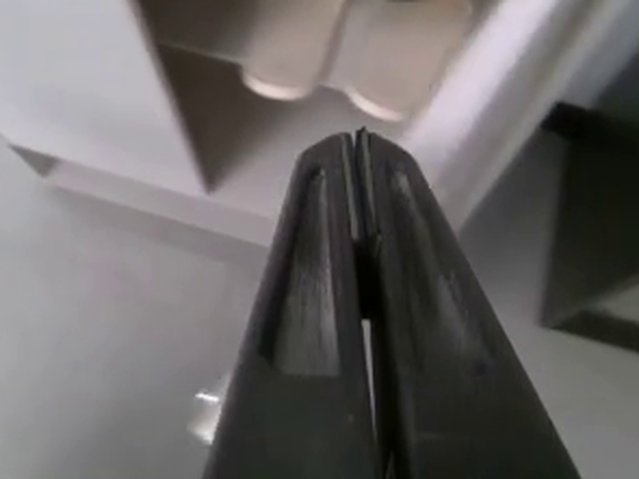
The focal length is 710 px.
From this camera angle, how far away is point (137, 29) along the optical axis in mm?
533

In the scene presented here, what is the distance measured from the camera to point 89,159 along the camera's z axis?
2.947ft

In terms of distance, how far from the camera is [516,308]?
1057mm

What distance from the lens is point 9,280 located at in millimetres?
1054

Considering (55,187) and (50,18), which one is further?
(55,187)

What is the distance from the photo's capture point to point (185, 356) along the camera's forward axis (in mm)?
1036

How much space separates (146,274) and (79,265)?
0.102 meters

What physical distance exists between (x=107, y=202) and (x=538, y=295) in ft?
2.170

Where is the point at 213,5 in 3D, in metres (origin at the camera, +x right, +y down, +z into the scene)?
(-0.109, -0.238, 0.706)

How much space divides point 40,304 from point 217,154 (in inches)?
14.46

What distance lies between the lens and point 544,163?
110.6 cm

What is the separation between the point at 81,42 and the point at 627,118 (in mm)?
635

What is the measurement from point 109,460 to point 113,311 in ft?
0.680

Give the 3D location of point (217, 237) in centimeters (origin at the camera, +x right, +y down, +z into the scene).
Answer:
(-15.6, -0.5, 107.5)

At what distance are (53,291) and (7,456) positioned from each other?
234 mm

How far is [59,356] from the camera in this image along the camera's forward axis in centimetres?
103.2

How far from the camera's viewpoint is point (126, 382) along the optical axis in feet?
3.366

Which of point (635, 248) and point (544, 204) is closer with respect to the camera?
point (635, 248)

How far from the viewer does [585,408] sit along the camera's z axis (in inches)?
40.67

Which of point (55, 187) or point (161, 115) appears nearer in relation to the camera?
point (161, 115)

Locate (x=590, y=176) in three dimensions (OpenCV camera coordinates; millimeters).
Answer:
(357, -85, 952)
